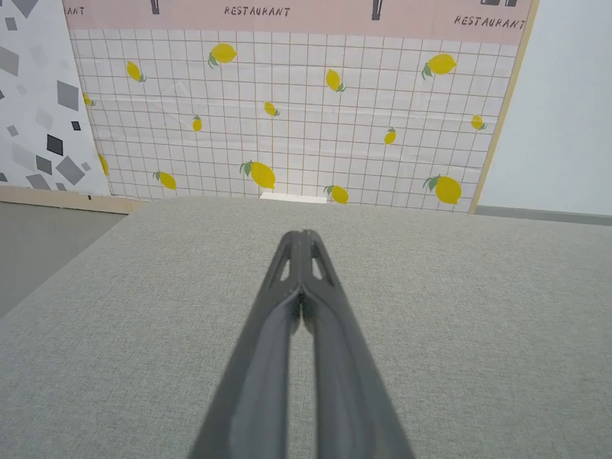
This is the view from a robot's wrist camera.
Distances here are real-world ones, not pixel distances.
1. How much distance lies between the spot at pixel (410, 292) and the spot at pixel (267, 113), point to point? Tell me briefly.
About 746 millimeters apart.
2. How far does the spot at pixel (363, 192) lie from the point of view of this shot? Tell me briefly.
I'd say 1018 millimeters.
3. From this vantage point, how far off is the spot at pixel (454, 23)? Tell me briefly.
I'd estimate 762 millimeters.
4. The spot at pixel (410, 292) and the spot at pixel (332, 178): which of them is farther from the lens? Tell me briefly.
Farther: the spot at pixel (332, 178)
5. Judging from the image, how far is the spot at pixel (454, 23) from the spot at pixel (601, 160)? Tell me briefly.
About 743 millimeters apart.
